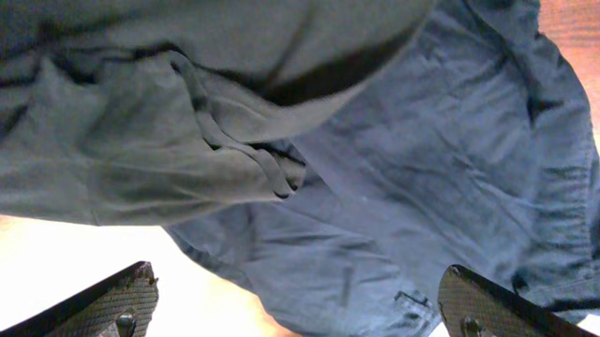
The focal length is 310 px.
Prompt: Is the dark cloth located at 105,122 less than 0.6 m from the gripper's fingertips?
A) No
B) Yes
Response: B)

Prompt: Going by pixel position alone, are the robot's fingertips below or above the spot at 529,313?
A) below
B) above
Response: B)

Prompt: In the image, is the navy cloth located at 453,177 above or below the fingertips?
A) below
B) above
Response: B)

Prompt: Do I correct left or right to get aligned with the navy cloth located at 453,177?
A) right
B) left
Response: A)

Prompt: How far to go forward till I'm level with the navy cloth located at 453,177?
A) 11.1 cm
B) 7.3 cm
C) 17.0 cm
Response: C)

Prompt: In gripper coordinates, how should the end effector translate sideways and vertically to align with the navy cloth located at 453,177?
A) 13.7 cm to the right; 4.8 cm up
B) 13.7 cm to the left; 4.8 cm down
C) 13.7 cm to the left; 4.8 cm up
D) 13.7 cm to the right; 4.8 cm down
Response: D)

